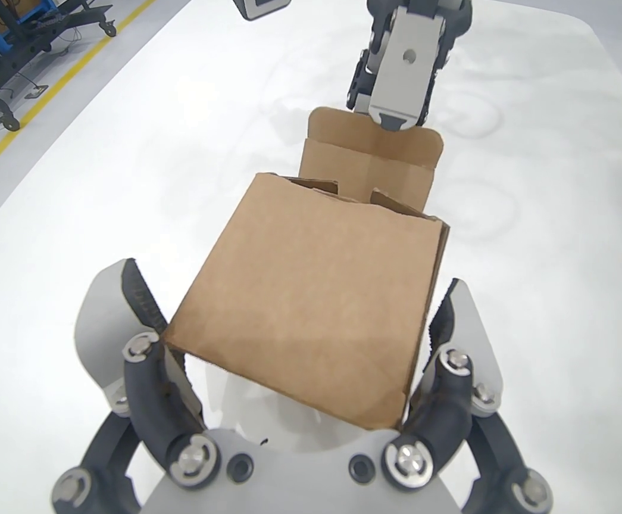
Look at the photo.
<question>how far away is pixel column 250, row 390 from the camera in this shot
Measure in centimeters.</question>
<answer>15.5 cm</answer>
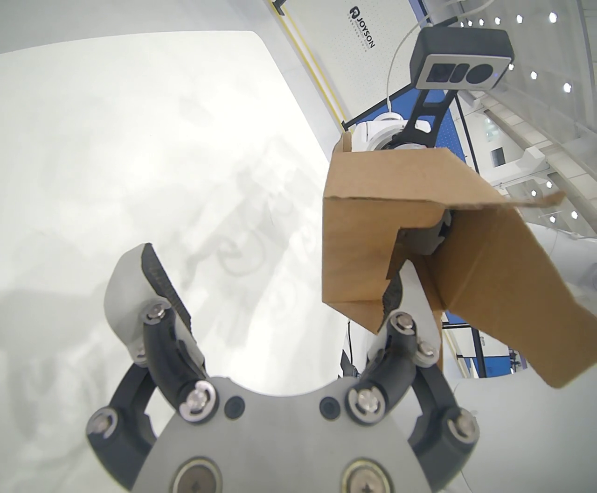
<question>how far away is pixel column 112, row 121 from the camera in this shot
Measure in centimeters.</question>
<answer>21.1 cm</answer>
